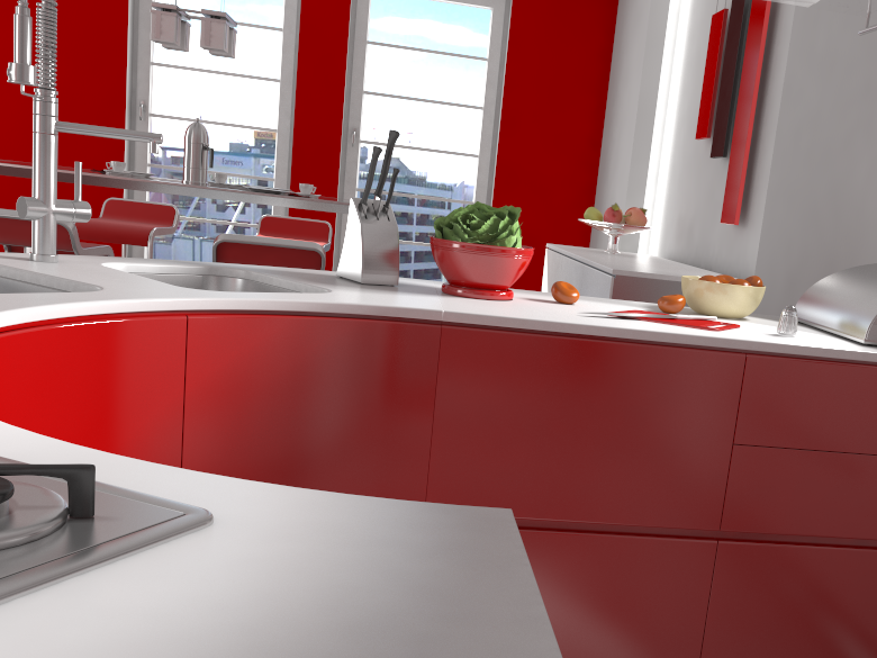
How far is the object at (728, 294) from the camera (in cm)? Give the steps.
Edge pixels: (681, 284), (763, 296)
Real size ≈ 20.0 cm
Size in the image = √((763 − 681)² + (296 − 284)²) = 83 px
Focal length ≈ 1000 px
Distance from the camera = focal length × real size ÷ size in the image = 1000 × 20.0 ÷ 83 = 241.0 cm
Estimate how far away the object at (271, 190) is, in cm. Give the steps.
Edge pixels: (246, 189), (297, 192)
Real size ≈ 22.1 cm
Size in the image = √((297 − 246)² + (192 − 189)²) = 51 px
Distance from the camera = focal length × real size ÷ size in the image = 1000 × 22.1 ÷ 51 = 433.3 cm
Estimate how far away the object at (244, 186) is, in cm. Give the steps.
Edge pixels: (217, 184), (273, 187)
Real size ≈ 25.3 cm
Size in the image = √((273 − 217)² + (187 − 184)²) = 56 px
Distance from the camera = focal length × real size ÷ size in the image = 1000 × 25.3 ÷ 56 = 451.8 cm
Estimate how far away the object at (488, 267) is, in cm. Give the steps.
Edge pixels: (430, 242), (533, 254)
Real size ≈ 22.8 cm
Size in the image = √((533 − 430)² + (254 − 242)²) = 104 px
Distance from the camera = focal length × real size ÷ size in the image = 1000 × 22.8 ÷ 104 = 219.2 cm
